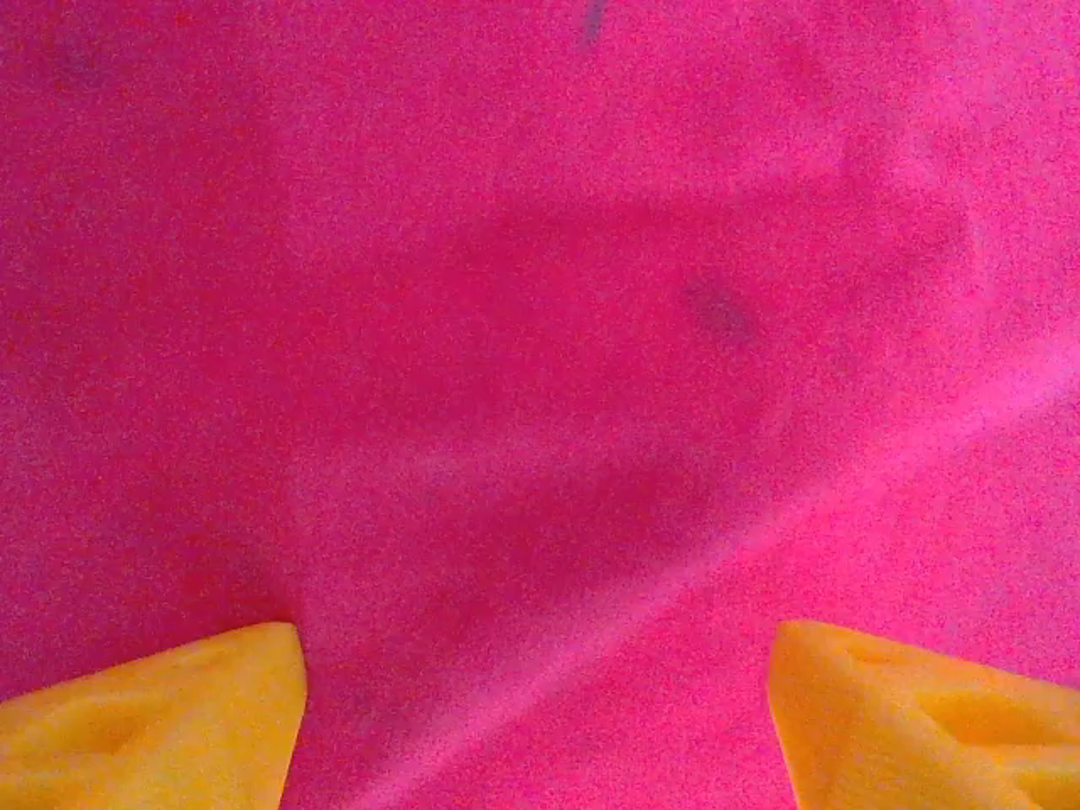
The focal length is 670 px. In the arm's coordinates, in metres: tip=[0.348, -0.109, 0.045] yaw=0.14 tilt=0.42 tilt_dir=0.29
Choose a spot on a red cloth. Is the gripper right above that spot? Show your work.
Red cloth: at (534, 350)
Where the gripper would land: (517, 629)
Error right in the image ≈ 0.008 m
Error up in the image ≈ 0.039 m
Image right, in the arm's axes = (cos(yaw), sin(yaw)) = (cos(0.14), sin(0.14)) = (0.990, 0.140)
Image up, in the arm's axes = (-sin(yaw), cos(yaw)) = (-0.140, 0.990)
Move = error right · image right + error up · image up = 0.008 · (0.990, 0.140) + 0.039 · (-0.140, 0.990) = (0.002, 0.040) m
Target = tip + move = (0.348, -0.109) + (0.002, 0.040) = (0.350, -0.069) m
Length of the move = √(0.002² + 0.040²) = 0.040 m
Lined up (within 0.02 m)? 0.040 ≥ 0.02, so no
